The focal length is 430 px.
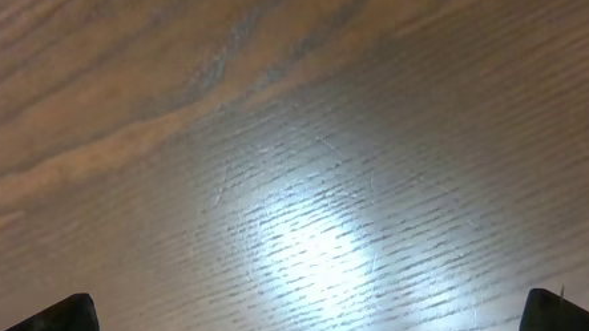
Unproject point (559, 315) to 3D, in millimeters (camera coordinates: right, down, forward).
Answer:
(51, 29, 81)

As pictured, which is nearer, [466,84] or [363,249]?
[466,84]

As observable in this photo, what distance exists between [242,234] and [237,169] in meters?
0.037

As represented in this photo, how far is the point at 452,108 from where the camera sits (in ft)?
0.634

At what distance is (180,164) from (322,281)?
0.322 ft

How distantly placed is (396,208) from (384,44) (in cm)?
8.0

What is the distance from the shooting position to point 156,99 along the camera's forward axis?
20.9 centimetres

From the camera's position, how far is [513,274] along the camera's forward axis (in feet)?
0.722

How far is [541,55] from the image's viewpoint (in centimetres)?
18.1

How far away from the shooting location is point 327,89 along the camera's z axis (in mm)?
197

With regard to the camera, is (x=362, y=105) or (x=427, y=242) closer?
(x=362, y=105)

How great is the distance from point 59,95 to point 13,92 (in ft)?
0.078

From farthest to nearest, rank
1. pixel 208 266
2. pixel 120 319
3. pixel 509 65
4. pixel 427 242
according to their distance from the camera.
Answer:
pixel 120 319 → pixel 208 266 → pixel 427 242 → pixel 509 65

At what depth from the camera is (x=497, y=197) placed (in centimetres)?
20.6

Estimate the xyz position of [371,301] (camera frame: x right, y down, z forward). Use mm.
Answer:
(43, 75, 236)

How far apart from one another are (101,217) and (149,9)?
0.114 metres

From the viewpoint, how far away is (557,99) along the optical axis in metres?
0.186

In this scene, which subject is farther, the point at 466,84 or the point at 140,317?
the point at 140,317

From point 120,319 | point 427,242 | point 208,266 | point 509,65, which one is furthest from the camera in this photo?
point 120,319

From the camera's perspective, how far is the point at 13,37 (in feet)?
0.676

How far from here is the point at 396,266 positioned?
226mm

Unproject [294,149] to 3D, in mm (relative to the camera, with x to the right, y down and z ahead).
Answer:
(0, -8, 209)
